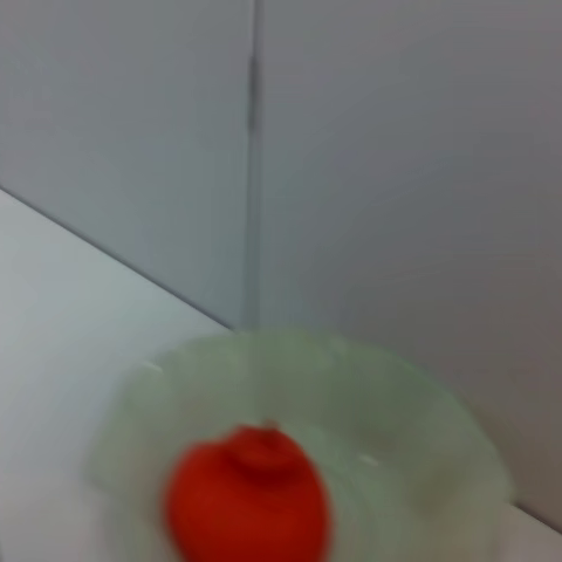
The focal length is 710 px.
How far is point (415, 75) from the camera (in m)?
0.373
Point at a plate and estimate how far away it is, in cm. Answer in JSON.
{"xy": [416, 434], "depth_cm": 42.3}
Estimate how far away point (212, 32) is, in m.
0.463
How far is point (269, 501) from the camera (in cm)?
34.9
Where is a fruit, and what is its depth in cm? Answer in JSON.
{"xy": [248, 498], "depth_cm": 35.0}
